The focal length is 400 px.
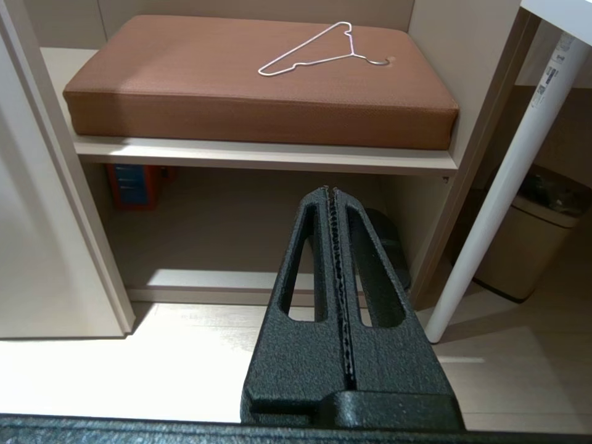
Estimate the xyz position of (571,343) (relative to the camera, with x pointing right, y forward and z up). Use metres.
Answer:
(0.653, 0.938, -0.289)

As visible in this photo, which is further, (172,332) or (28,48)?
(172,332)

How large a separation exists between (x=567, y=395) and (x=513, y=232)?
0.36 meters

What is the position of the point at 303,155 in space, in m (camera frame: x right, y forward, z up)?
(0.011, 0.711, 0.119)

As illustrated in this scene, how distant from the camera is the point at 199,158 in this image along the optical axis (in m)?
0.69

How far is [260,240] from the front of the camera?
1.05m

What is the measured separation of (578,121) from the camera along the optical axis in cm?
121.6

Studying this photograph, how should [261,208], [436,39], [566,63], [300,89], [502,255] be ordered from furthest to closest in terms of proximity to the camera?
[261,208]
[502,255]
[436,39]
[300,89]
[566,63]

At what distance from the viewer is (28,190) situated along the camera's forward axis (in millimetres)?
615

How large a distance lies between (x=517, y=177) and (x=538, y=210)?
12.73 inches

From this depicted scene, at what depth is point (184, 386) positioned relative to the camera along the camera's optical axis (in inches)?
32.27

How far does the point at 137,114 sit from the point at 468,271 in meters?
0.66

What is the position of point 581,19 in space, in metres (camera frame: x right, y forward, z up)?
(0.307, 0.429, 0.219)

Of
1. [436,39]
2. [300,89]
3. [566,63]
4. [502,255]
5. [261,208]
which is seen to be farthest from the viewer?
[261,208]

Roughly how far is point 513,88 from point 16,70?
0.71m

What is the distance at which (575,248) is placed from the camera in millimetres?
1161

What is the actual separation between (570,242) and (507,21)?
0.88 m

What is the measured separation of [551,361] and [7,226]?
3.752 ft

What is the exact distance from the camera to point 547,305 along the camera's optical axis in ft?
3.32

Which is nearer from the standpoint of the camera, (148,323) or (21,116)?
(21,116)

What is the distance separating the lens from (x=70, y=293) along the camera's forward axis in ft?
2.55

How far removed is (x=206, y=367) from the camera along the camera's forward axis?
2.796 feet

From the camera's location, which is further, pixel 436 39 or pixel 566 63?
pixel 436 39
